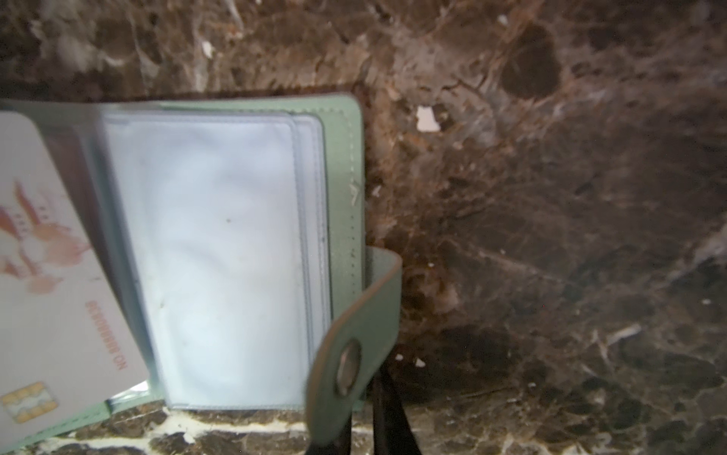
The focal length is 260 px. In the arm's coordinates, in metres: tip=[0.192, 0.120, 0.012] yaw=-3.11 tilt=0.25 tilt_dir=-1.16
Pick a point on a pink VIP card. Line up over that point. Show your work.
Pink VIP card: pixel (72, 361)
Where the gripper would land: (359, 372)
Offset right in the picture ≈ -0.088 m
Offset up in the picture ≈ 0.018 m
Picture right, in the arm's axes = (cos(yaw), sin(yaw)) = (cos(-3.11), sin(-3.11)) = (-1.000, -0.032)
Picture up, in the arm's axes = (-sin(yaw), cos(yaw)) = (0.032, -1.000)
Move = offset right · picture right + offset up · picture up = -0.088 · (-1.000, -0.032) + 0.018 · (0.032, -1.000) = (0.089, -0.015) m
Target = tip + move = (0.192, 0.120) + (0.089, -0.015) = (0.281, 0.105) m
Distance to move = √(0.089² + (-0.015)²) = 0.090 m
Already lined up (within 0.02 m)? 0.090 ≥ 0.02, so no
